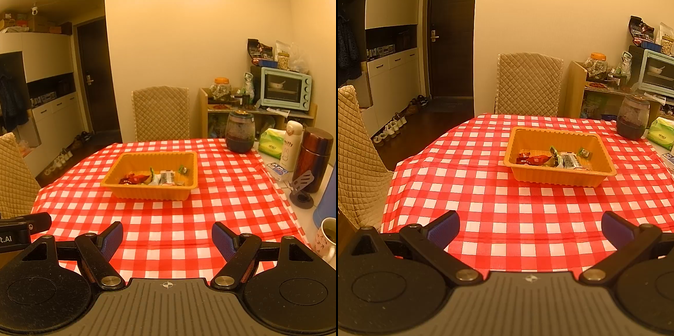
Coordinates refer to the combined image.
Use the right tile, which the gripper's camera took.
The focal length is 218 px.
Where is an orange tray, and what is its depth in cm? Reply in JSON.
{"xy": [597, 147], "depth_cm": 63.2}
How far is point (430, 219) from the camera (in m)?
0.420
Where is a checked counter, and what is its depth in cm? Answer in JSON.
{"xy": [508, 209], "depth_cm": 47.3}
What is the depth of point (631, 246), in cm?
7.6
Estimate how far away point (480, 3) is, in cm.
125.5
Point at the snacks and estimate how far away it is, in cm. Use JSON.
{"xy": [553, 159], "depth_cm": 60.9}
